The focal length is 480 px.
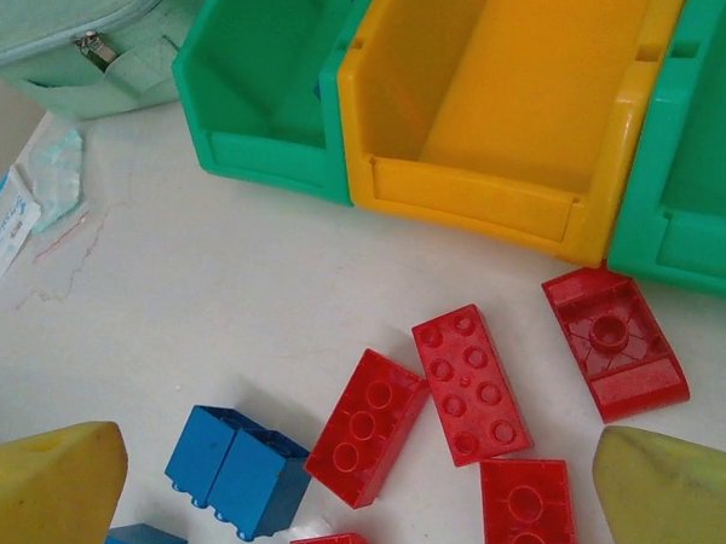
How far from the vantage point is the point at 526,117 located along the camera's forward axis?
0.251 metres

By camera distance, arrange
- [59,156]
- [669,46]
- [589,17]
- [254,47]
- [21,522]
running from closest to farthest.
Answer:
1. [21,522]
2. [669,46]
3. [589,17]
4. [254,47]
5. [59,156]

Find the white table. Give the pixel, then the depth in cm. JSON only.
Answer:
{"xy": [186, 314], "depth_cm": 31.5}

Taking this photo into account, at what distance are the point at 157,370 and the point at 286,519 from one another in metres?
0.138

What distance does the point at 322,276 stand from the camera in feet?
0.914

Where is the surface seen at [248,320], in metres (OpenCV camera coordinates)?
(-0.070, 0.030, 0.291)

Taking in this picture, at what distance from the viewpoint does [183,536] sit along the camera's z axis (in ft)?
0.861

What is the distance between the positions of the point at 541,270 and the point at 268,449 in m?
0.154

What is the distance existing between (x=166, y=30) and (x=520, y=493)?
0.346 metres

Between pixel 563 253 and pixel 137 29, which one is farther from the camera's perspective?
pixel 137 29

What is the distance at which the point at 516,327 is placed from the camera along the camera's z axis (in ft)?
0.730

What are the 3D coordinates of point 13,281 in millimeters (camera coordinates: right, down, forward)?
(-316, 8, 420)

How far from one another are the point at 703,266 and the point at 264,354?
215 millimetres

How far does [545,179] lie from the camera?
0.772 ft

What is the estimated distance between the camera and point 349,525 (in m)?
0.226

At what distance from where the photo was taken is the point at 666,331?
197mm

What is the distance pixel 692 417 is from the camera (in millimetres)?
184

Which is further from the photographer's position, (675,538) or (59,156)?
(59,156)
